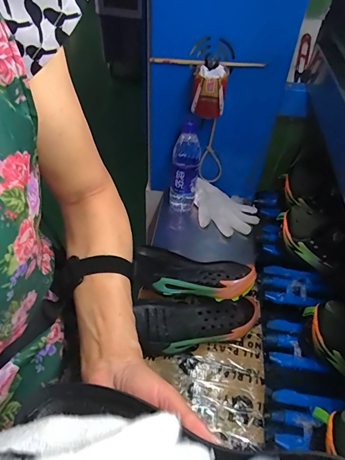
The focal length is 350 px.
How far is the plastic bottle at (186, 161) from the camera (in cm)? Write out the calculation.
Opposite edges: (190, 120), (180, 212)
Real span ≈ 21.9 cm
Apparent span = √((190 - 180)² + (212 - 120)²) = 93 px
Depth = focal length × real span / apparent span = 350 × 21.9 / 93 = 82.4 cm
